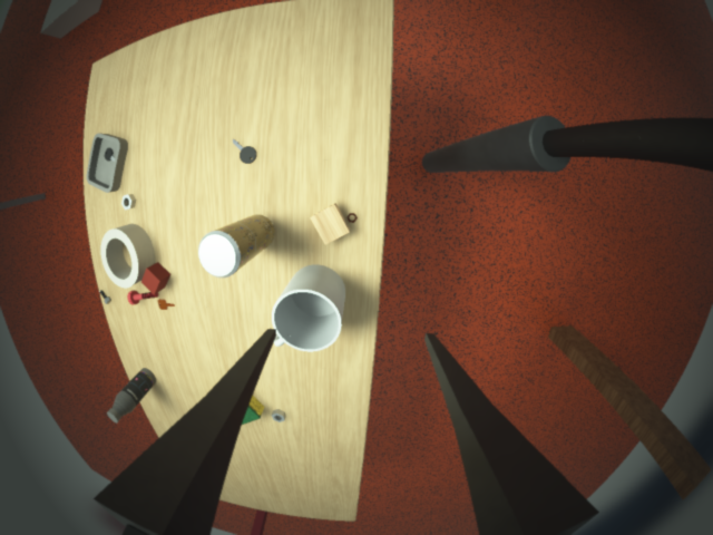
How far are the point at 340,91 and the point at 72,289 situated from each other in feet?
7.717

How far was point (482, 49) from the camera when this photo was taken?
2.973ft

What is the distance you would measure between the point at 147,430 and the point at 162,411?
7.053ft

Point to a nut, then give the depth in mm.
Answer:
(130, 203), 373 mm

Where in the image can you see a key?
(246, 153)

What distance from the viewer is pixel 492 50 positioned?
2.964 feet

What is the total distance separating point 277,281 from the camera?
42.5cm

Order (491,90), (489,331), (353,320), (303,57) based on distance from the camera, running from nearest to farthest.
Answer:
1. (303,57)
2. (353,320)
3. (491,90)
4. (489,331)

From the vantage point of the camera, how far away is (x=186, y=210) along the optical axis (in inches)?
15.41

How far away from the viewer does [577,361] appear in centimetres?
104.8

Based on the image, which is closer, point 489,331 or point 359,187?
point 359,187

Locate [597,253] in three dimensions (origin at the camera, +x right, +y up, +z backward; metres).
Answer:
(1.363, 0.079, -1.181)

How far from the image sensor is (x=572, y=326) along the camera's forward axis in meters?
1.311

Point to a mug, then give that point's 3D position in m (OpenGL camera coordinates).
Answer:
(310, 311), at (-0.073, -0.069, -0.436)

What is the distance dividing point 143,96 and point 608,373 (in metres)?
1.806

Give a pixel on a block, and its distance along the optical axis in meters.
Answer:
(330, 223), 0.372 meters

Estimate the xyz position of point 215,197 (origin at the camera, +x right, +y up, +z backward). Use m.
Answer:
(-0.216, 0.107, -0.386)

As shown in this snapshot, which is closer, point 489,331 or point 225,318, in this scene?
point 225,318

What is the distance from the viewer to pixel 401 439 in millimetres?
1598

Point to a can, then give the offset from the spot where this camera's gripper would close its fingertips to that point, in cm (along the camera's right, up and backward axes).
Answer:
(235, 245), offset (-12.3, 5.3, -15.2)

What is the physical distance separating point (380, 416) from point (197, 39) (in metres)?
1.803

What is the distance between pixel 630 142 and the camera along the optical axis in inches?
6.37
